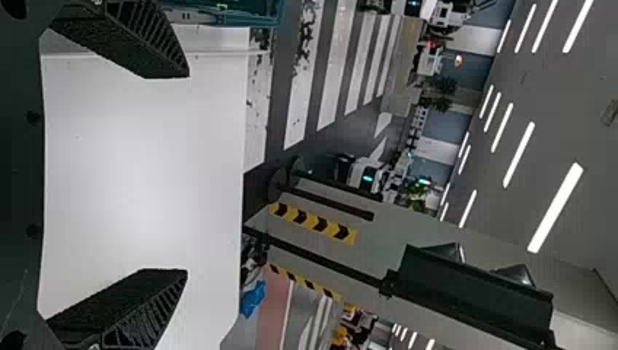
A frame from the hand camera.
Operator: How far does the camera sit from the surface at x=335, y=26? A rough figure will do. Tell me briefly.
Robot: Approximately 298cm.
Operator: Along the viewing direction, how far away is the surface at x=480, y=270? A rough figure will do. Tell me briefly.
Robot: Maybe 161cm.
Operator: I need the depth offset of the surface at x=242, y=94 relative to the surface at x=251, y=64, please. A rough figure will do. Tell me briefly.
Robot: Close to -129cm.
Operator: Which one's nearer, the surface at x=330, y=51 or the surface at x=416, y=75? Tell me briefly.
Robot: The surface at x=330, y=51 is nearer the lens.
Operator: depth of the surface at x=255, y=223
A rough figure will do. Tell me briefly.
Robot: Depth: 266cm.
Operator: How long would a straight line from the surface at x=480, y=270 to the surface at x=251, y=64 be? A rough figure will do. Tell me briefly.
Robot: roughly 171cm
